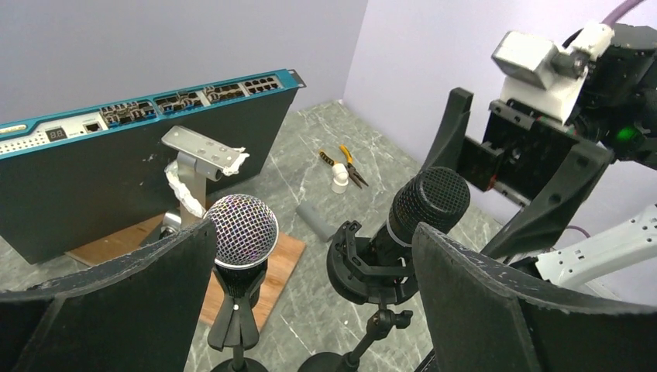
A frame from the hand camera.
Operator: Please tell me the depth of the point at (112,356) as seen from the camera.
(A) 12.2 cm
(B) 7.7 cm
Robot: B
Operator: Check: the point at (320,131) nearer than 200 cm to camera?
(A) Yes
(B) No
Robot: A
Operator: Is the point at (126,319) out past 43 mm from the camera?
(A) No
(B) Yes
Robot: B
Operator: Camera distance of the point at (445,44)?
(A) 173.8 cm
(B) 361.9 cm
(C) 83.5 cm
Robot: C
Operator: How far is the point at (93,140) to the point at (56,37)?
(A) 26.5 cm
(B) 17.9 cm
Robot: A
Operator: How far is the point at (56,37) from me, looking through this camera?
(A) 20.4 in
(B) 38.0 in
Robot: A
